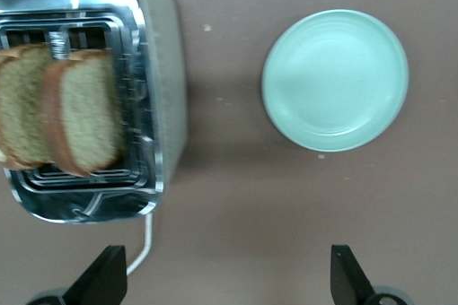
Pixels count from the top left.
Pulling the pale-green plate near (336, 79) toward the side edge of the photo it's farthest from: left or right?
Left.
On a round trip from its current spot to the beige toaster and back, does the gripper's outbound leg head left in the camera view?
Yes.
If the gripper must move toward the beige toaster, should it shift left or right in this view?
Left.
